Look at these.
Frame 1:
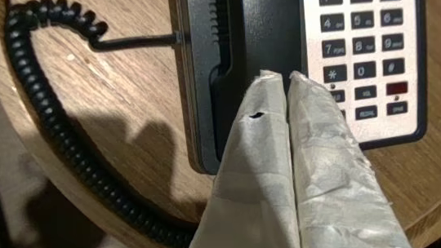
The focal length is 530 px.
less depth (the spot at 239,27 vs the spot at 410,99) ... The spot at 239,27
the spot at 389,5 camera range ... 0.327 meters
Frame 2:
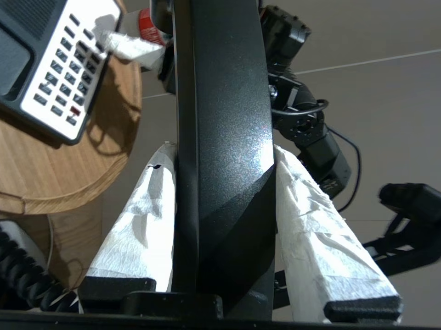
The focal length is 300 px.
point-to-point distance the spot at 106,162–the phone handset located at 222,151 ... 0.388 meters
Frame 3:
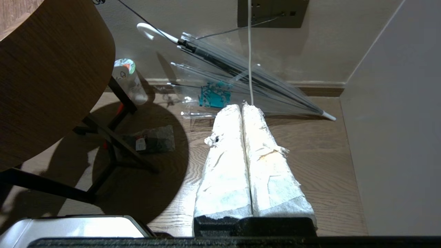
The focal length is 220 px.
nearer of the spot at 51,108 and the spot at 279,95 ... The spot at 51,108
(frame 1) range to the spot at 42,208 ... 0.902 meters
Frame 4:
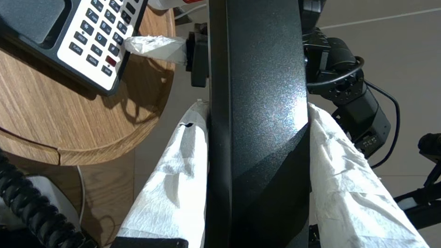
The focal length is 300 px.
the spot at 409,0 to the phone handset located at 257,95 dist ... 1.015 meters
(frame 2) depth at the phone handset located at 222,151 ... 0.099 meters
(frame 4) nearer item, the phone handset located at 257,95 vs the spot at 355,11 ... The phone handset located at 257,95
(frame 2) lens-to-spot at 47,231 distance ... 1.048 meters
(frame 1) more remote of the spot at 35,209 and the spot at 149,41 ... The spot at 35,209
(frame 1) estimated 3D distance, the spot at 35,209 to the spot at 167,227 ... 0.640 meters
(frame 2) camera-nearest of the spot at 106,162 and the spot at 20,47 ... The spot at 20,47
